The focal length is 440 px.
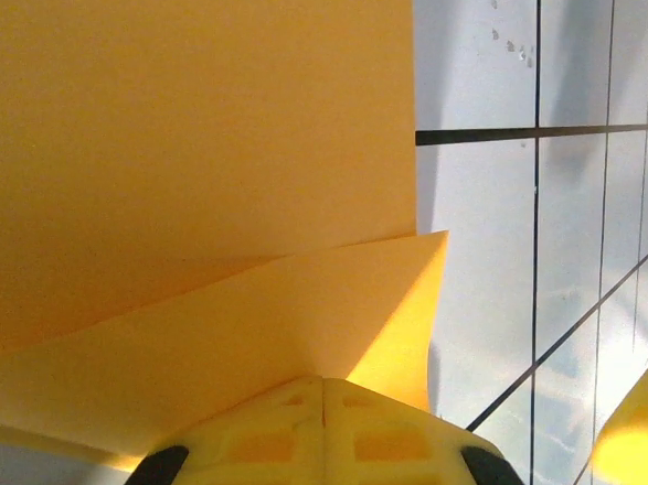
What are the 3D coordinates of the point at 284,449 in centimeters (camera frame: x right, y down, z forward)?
(-0.6, 3.2, 6.8)

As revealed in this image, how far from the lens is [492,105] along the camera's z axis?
14.5 cm

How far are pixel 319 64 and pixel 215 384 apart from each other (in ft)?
0.21

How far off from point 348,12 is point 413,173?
0.140ft

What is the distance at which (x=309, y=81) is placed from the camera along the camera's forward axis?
8.6 centimetres

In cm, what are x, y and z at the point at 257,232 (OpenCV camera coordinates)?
(-1.2, -0.2, 8.1)

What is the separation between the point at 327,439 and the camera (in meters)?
0.07

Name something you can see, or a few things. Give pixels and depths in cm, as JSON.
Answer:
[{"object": "paper", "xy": [181, 140], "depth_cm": 6.9}]

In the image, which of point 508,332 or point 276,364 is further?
point 508,332

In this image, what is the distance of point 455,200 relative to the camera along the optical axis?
0.437 ft

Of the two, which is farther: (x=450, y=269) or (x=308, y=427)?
(x=450, y=269)

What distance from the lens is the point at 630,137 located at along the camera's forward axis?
0.28m

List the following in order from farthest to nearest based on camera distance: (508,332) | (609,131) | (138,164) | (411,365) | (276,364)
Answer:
(609,131) → (508,332) → (411,365) → (276,364) → (138,164)

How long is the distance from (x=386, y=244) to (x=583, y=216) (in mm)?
168

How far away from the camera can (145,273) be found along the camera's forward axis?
67 millimetres

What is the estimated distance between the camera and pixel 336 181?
3.70 inches

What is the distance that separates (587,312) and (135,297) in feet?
0.83

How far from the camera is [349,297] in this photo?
9.7cm
